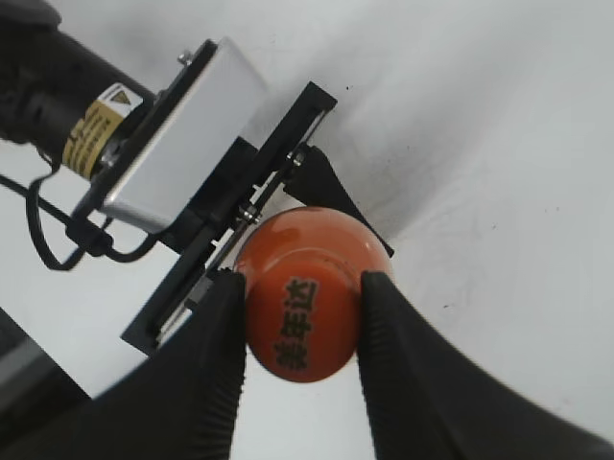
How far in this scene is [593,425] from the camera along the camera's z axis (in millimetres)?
332

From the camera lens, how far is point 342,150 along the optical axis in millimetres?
348

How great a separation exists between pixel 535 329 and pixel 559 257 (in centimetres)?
5.4

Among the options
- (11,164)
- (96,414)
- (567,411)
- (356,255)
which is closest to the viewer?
(96,414)

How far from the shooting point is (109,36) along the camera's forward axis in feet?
1.192

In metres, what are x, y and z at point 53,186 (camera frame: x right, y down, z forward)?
(-0.193, -0.020, 0.358)

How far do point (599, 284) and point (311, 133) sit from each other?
0.239 meters

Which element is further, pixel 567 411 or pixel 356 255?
pixel 567 411

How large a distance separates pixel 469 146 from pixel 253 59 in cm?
17.2

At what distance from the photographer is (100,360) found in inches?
13.84

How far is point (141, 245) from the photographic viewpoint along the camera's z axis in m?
0.222

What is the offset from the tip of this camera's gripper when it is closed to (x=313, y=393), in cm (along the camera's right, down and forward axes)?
(0.4, 10.6, 22.1)

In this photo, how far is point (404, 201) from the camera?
1.128ft

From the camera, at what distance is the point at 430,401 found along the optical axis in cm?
6.8

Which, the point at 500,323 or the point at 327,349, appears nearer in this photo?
the point at 327,349

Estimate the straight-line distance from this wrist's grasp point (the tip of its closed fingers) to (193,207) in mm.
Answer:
99

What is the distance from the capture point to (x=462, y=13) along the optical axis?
345 mm

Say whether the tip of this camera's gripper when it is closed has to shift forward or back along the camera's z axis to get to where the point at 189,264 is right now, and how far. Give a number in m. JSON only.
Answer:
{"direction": "forward", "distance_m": 0.103}

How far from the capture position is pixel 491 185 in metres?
0.341

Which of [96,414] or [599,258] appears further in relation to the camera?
[599,258]

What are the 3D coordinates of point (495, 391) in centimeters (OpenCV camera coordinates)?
(2.8, 2.7, 7.1)

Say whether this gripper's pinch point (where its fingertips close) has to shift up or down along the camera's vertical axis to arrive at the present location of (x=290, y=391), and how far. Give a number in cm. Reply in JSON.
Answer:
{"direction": "down", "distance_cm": 10.5}

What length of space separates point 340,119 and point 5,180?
0.711 ft

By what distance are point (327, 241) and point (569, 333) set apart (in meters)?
0.281

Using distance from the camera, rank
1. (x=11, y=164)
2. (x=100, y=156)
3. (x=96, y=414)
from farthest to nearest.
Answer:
(x=11, y=164) → (x=100, y=156) → (x=96, y=414)

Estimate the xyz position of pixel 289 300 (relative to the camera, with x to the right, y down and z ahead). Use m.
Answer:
(-0.005, 0.020, 0.107)

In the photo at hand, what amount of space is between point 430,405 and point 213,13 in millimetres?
354
